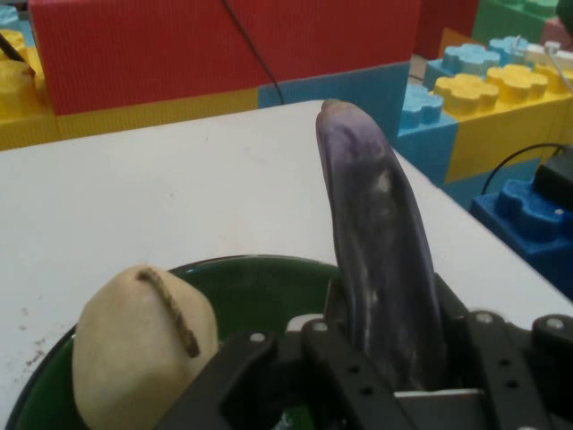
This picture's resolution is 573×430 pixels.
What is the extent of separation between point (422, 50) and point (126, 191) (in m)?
2.104

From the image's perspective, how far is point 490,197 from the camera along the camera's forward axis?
2.989 feet

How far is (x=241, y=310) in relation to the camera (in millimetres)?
333

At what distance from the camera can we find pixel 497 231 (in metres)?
0.870

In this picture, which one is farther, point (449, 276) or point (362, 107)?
point (362, 107)

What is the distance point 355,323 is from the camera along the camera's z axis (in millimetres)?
159

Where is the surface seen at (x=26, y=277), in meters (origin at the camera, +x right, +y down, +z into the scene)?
(-0.176, 0.042, 0.369)

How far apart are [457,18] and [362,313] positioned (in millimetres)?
2157

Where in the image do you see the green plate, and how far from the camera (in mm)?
[260,281], 336 mm

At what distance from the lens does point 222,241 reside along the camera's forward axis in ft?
1.334

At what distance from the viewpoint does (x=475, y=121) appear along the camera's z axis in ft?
3.761

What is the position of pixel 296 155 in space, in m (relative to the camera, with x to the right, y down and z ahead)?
(0.009, -0.056, 0.510)

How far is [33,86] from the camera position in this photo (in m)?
0.763

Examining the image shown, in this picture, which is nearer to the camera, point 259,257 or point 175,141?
point 259,257

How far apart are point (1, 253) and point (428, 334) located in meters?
0.334

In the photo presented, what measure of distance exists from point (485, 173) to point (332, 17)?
1.956ft

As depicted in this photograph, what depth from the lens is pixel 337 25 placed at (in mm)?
865

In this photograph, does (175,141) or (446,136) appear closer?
(175,141)
